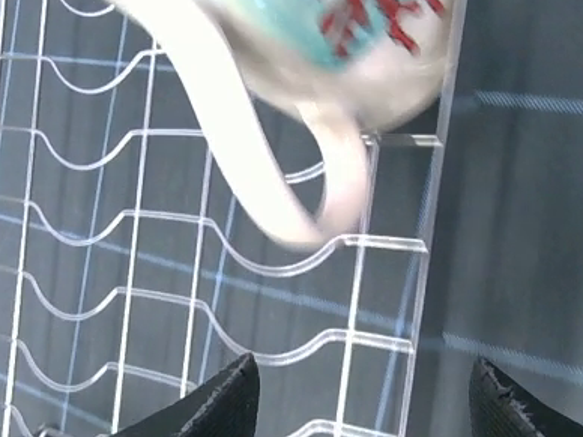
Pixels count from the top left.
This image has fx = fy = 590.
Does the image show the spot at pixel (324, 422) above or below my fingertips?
below

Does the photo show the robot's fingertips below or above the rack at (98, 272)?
below

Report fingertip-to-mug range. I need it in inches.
3.6 inches

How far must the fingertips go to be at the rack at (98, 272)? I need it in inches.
10.7 inches

